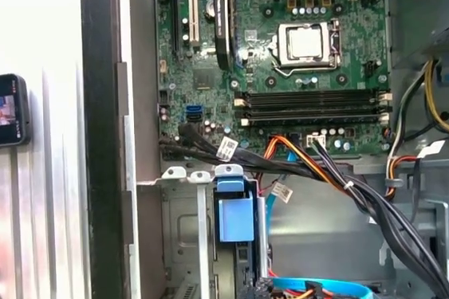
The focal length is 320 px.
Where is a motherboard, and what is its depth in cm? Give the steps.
Pixel: (263, 58)
Opposite edges: (159, 68), (387, 68)
Size in the image = 387 - 159 = 228 px
Physical size: about 24.5 cm
Depth = focal length * physical size / size in the image = 320 * 24.5 / 228 = 34.4 cm
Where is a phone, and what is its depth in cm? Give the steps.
Pixel: (5, 119)
Opposite edges: (4, 75), (4, 147)
Size in the image = 147 - 75 = 72 px
Physical size: about 7.9 cm
Depth = focal length * physical size / size in the image = 320 * 7.9 / 72 = 35.1 cm
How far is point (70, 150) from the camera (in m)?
0.356
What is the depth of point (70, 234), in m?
0.357
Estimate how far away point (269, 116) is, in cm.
32.8
